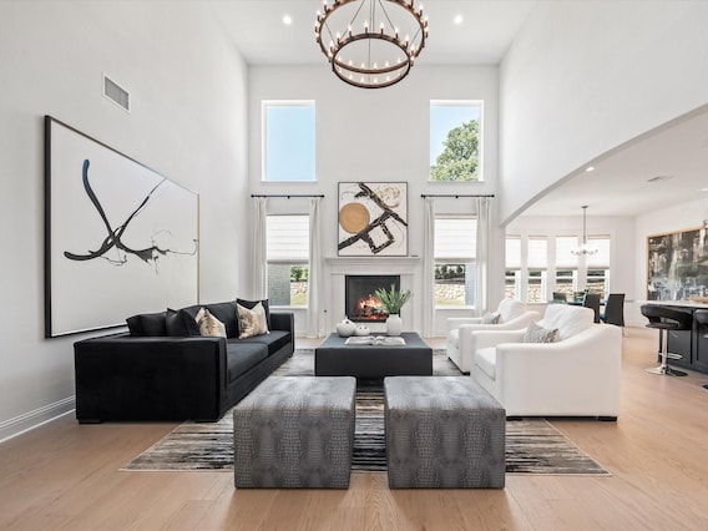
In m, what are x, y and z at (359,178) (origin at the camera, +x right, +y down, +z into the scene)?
(0.12, -1.65, 6.98)

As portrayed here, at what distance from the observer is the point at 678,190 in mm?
5899

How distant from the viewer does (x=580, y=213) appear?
816cm

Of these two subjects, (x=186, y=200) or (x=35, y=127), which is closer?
(x=35, y=127)

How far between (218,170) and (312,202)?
5.78ft

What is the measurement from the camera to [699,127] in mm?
3349

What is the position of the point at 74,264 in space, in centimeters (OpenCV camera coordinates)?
(-226, -1, 307)

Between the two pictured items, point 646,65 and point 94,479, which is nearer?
point 94,479

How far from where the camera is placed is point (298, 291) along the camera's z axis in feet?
23.5

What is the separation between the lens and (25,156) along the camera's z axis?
273 cm

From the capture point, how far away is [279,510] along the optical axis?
5.82 ft

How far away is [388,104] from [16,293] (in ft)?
20.3

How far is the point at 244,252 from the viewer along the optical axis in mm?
6976

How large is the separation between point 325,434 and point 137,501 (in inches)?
38.6

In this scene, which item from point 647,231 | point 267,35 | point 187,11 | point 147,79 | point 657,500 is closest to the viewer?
point 657,500

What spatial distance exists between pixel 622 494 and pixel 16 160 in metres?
4.30

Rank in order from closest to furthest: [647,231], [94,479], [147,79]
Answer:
[94,479]
[147,79]
[647,231]

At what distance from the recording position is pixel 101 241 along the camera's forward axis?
3.36 metres

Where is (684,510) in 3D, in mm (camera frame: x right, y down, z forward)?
(1601, 1184, 1694)

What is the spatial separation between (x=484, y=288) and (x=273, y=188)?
4.46 meters

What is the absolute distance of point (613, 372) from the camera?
2.76 m

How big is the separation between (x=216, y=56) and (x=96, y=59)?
2.72 metres

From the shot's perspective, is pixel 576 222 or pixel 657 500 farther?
pixel 576 222
